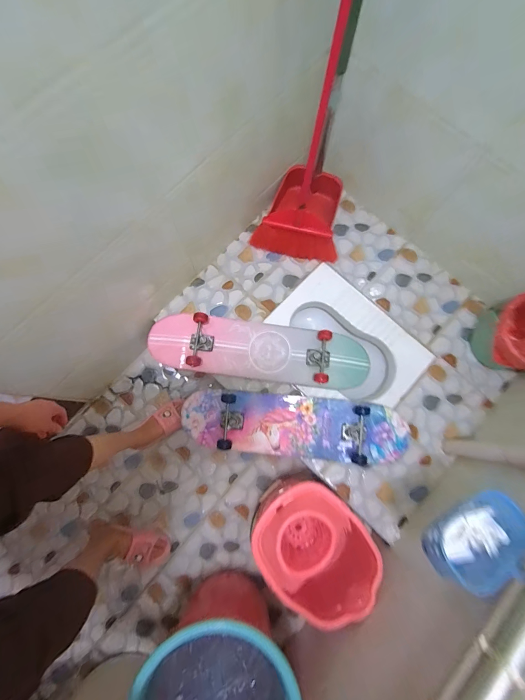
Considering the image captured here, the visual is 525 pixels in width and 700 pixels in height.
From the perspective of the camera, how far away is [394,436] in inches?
39.72

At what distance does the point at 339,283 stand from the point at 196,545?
1.073 metres

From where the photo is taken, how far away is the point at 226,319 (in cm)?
108.4

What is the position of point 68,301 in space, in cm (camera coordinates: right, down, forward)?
(-46.9, -11.8, 74.7)

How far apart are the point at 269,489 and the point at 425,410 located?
600 millimetres

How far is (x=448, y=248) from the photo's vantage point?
1.075 metres

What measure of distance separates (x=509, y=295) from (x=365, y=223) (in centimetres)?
54.7

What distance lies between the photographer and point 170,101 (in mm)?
595

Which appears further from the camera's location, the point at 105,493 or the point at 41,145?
the point at 105,493

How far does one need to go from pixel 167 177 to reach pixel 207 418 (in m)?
0.721

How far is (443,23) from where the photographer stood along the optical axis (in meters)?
0.667

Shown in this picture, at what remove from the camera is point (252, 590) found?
104.5cm

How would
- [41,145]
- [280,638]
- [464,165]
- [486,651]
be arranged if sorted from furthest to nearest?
[280,638] → [464,165] → [486,651] → [41,145]

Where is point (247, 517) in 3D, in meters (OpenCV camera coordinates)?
(-0.054, 0.601, 1.104)

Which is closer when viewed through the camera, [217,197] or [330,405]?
[217,197]

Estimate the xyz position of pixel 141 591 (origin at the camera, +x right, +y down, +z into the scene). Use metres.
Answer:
(-0.414, 0.827, 1.057)

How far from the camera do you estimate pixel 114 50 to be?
1.498 feet

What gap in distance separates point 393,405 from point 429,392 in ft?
0.452

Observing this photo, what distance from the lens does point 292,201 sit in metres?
1.214

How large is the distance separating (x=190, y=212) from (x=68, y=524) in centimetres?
114.6

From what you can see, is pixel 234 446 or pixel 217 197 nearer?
pixel 217 197

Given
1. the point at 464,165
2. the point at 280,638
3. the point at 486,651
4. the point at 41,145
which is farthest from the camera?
the point at 280,638

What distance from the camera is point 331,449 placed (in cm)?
99.6
